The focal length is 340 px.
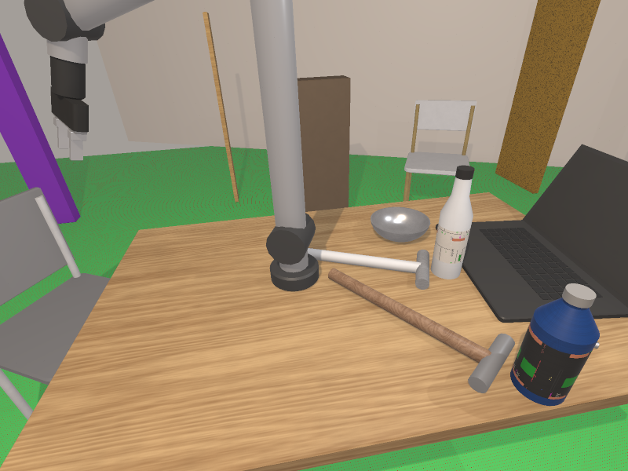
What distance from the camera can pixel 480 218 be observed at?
0.922 metres

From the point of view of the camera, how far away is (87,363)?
55.1 cm

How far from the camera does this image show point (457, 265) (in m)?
0.685

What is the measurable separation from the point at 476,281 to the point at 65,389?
73.6 cm

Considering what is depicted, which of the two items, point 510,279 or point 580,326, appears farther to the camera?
point 510,279

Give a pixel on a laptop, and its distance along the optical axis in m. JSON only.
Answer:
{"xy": [558, 243], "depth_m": 0.762}

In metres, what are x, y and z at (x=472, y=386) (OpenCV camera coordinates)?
(0.228, 0.217, 0.483)

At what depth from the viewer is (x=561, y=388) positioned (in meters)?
0.440

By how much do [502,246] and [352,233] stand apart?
0.349m

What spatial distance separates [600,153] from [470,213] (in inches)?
14.62

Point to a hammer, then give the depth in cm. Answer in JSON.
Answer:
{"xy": [438, 332], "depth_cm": 55.1}

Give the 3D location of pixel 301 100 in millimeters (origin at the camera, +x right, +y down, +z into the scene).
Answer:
(-77, -803, 2002)

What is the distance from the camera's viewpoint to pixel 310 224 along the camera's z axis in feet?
2.217

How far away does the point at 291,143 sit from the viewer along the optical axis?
555 mm

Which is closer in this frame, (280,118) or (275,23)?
(275,23)

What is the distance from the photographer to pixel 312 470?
1.155 metres

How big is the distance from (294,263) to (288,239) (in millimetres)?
53

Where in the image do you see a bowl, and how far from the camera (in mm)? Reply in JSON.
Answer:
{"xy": [399, 224], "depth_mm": 896}

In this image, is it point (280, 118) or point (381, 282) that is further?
point (381, 282)

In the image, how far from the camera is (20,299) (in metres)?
2.005
